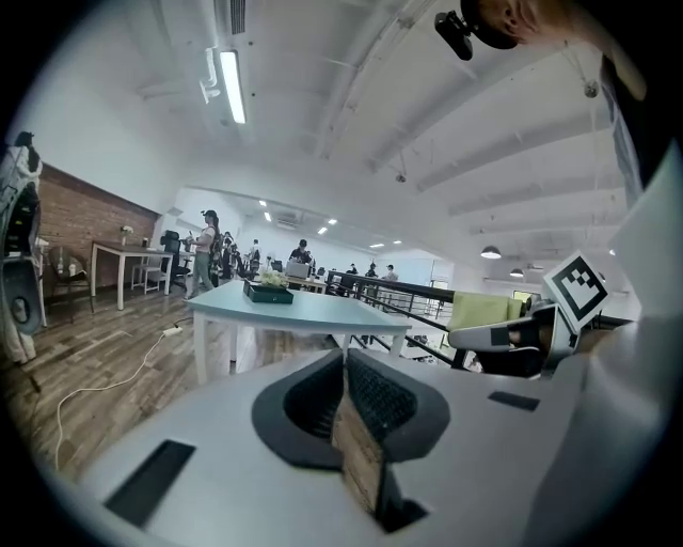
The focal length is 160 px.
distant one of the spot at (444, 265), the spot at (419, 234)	the spot at (444, 265)
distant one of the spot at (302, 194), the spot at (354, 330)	the spot at (302, 194)
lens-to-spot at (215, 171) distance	2.42 metres
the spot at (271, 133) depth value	2.40 metres
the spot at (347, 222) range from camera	3.40 metres
